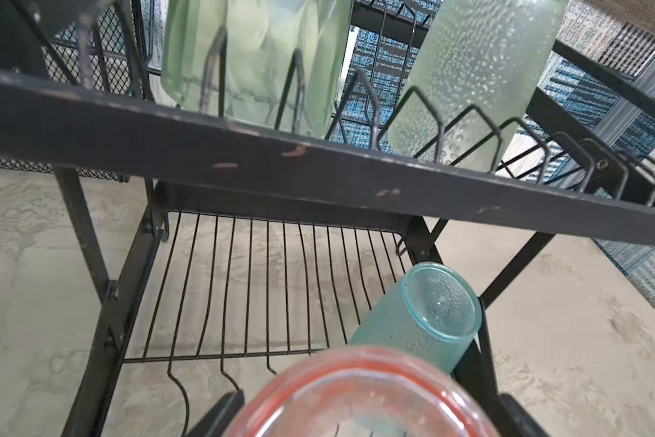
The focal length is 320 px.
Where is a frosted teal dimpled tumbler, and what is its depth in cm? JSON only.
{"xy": [425, 319], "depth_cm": 20.2}
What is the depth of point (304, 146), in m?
0.083
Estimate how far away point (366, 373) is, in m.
0.072
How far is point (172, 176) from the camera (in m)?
0.080
